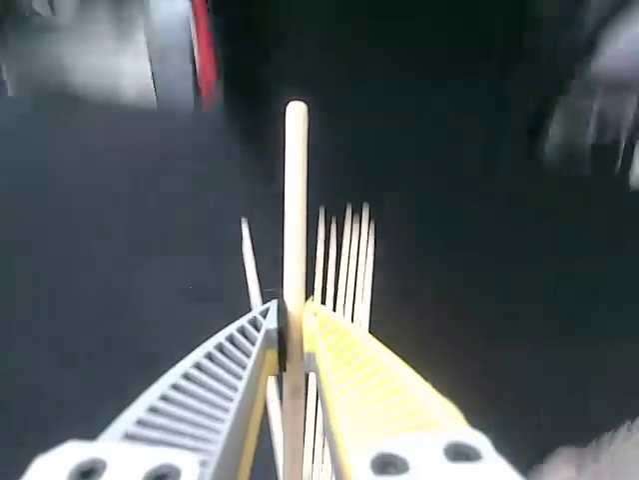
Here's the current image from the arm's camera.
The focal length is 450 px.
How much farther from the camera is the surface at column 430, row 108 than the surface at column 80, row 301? 139 millimetres.
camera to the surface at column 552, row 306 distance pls 339 millimetres.
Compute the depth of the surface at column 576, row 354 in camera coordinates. 317 millimetres.
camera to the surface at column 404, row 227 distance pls 384 millimetres.
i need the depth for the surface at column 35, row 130 457 millimetres.
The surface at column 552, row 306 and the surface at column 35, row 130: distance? 497 millimetres.
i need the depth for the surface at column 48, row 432 284 millimetres.
